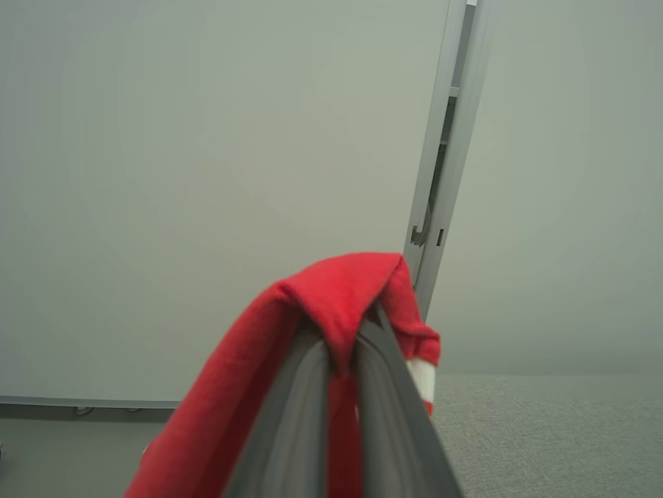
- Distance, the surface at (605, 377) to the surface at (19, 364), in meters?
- ~1.053 m
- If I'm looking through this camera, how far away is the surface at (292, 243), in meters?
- Depth: 0.640 m.
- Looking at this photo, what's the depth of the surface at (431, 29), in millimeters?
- Close to 554 mm.
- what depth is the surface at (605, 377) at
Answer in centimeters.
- About 51.9 cm.
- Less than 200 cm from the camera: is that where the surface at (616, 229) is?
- yep
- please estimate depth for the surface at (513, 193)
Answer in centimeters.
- Roughly 66.3 cm from the viewpoint.
